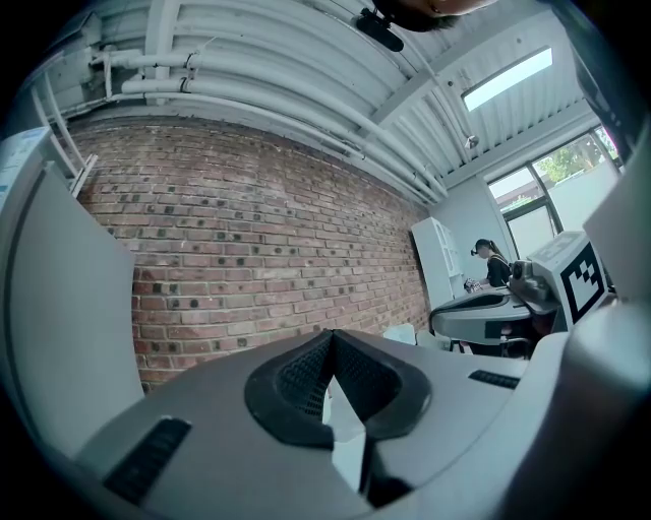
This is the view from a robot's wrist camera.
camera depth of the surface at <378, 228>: 4.4 feet
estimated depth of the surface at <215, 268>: 1.8 feet
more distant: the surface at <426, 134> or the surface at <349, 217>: the surface at <426, 134>
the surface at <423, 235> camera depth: 5.0 feet
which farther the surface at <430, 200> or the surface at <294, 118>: the surface at <430, 200>
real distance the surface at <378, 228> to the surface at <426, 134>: 4.9 feet
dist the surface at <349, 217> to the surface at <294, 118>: 2.8 feet
